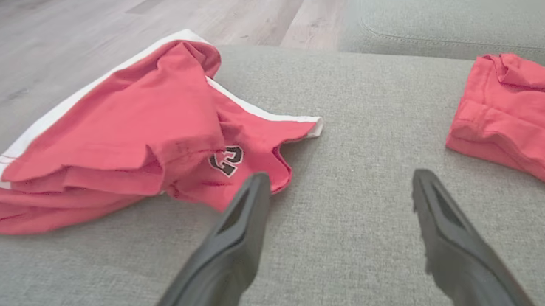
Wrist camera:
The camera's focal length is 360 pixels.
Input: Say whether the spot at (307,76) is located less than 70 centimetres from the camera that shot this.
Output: yes
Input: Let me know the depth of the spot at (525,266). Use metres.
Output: 0.171
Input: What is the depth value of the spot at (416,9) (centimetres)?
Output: 58.7
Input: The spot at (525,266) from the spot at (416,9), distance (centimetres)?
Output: 53.1
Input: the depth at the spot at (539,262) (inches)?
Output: 6.7
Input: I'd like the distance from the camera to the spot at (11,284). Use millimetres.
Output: 211
